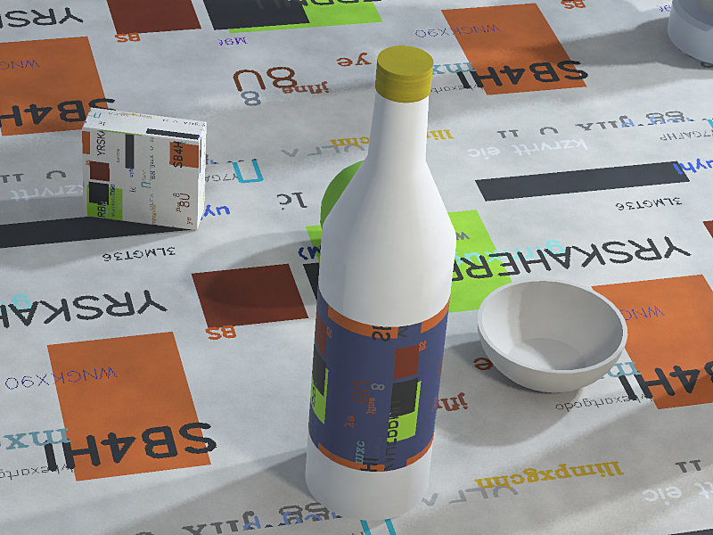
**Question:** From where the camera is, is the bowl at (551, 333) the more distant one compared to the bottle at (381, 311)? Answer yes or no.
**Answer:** yes

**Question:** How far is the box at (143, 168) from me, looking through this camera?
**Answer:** About 1.47 meters.

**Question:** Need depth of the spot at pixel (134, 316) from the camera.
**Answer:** It's roughly 1.41 meters from the lens.

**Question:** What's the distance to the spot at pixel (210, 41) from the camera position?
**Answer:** It's 1.70 meters away.

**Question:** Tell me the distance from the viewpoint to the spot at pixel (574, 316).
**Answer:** 1.42 meters.

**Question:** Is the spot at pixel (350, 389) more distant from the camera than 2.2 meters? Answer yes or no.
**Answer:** no

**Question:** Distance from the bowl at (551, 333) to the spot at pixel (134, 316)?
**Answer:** Estimated: 0.28 meters.

